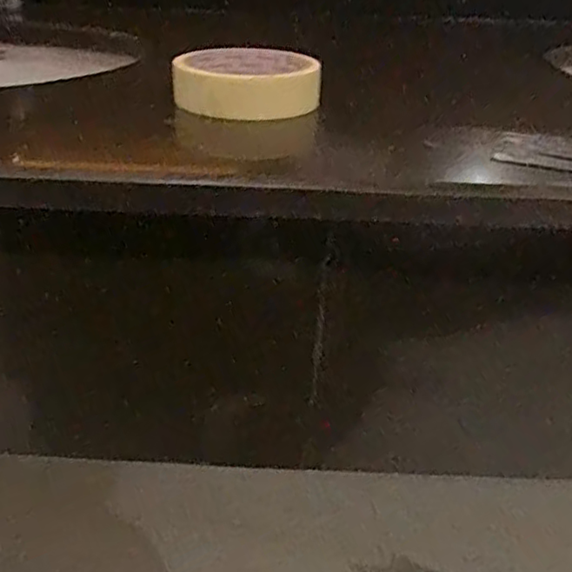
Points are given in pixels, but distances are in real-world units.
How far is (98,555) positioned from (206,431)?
0.774 meters

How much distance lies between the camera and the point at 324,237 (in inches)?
11.61

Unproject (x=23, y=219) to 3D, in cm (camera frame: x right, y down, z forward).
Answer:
(-12.9, -3.3, 29.5)

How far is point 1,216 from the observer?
293 millimetres

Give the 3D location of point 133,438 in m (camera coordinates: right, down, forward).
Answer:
(-0.096, 0.096, 0.385)

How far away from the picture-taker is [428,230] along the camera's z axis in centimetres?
30.0

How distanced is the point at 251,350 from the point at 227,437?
0.066 m

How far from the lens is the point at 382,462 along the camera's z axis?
15.45 inches

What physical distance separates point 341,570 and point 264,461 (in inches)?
27.50

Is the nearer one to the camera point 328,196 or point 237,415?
point 328,196

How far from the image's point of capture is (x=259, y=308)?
1.095 ft

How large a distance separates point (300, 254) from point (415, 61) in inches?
13.40

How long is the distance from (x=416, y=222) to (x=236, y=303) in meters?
0.106

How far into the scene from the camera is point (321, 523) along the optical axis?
3.380 ft

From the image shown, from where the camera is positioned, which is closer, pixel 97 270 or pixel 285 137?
pixel 97 270

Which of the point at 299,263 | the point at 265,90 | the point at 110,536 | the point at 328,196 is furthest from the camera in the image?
the point at 110,536

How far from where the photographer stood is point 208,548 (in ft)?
3.330

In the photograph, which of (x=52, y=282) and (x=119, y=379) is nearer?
(x=52, y=282)

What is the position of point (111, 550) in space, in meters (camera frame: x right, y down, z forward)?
(-0.289, 0.439, 1.018)

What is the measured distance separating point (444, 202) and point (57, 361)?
24.0cm

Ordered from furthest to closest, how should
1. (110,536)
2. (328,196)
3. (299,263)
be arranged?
(110,536) → (299,263) → (328,196)

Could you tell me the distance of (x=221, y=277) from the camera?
0.323 meters

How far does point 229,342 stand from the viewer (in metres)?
0.353
